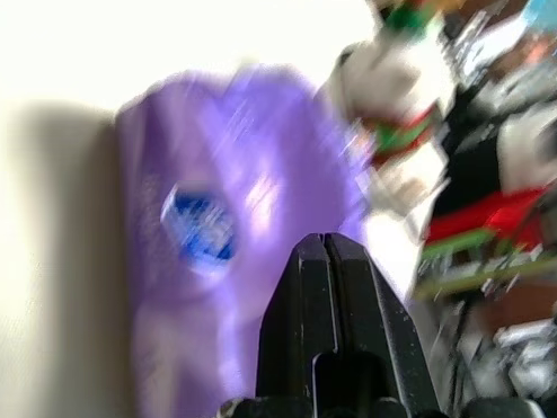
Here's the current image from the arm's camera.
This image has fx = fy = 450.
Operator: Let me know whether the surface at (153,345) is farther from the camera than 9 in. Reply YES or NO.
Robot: NO
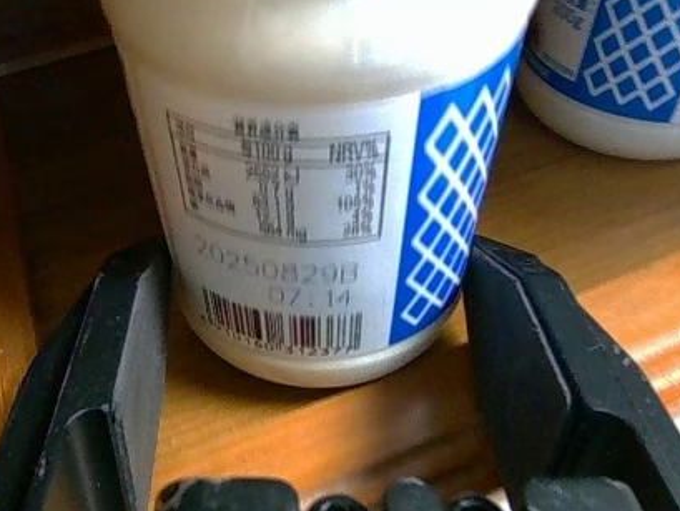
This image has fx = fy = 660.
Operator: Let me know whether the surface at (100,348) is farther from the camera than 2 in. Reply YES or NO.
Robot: YES
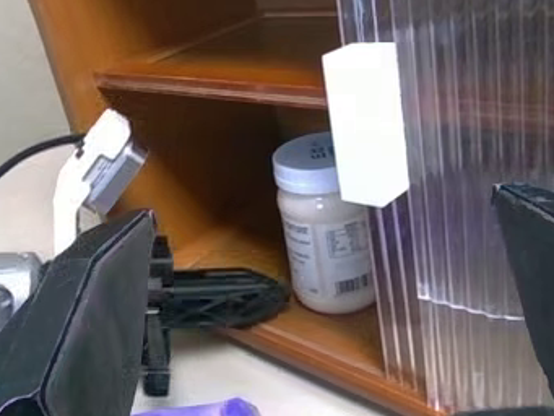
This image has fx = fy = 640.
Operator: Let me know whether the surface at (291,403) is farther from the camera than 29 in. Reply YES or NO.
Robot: NO
